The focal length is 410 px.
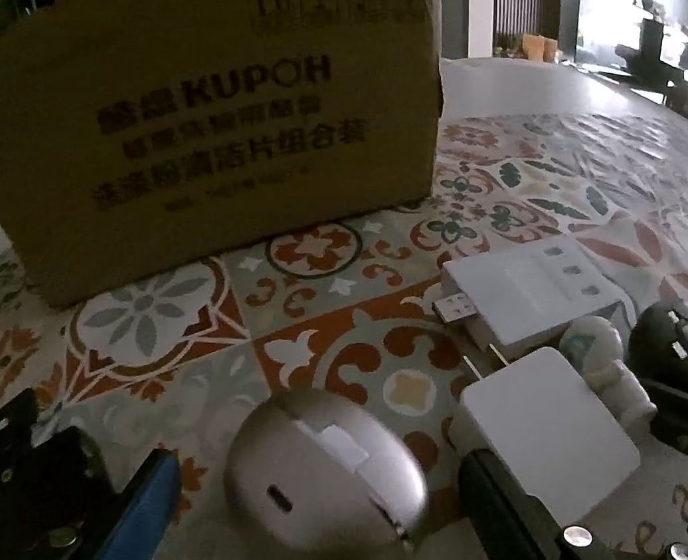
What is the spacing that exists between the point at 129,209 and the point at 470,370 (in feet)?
0.536

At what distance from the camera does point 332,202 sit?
214 millimetres

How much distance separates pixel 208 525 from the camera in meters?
0.106

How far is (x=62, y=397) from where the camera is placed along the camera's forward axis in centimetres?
14.5

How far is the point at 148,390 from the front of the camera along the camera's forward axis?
147 millimetres

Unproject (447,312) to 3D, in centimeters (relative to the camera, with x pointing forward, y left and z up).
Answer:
(15.4, -4.0, -1.2)

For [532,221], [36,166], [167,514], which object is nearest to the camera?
[167,514]

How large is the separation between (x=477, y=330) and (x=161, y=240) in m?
0.150

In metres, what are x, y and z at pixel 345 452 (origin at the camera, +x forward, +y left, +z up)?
(0.095, -0.001, -0.043)

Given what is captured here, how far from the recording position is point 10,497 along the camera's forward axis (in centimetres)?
8.7

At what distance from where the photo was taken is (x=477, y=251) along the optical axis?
0.201 metres

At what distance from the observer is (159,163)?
0.535 feet

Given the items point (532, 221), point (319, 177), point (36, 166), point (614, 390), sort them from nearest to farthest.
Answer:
point (614, 390) → point (36, 166) → point (319, 177) → point (532, 221)

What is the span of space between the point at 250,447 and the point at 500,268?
0.124 meters

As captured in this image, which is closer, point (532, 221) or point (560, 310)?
point (560, 310)

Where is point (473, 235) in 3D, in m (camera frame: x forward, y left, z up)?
(0.212, -0.070, 0.025)

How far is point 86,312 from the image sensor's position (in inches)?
7.24

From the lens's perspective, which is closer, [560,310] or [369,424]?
[369,424]

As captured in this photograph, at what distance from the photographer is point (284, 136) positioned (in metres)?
0.180

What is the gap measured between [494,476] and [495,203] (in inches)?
7.44

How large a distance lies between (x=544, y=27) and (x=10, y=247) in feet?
10.732

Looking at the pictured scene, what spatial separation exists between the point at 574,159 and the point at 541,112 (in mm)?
137

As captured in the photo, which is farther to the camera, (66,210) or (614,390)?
(66,210)
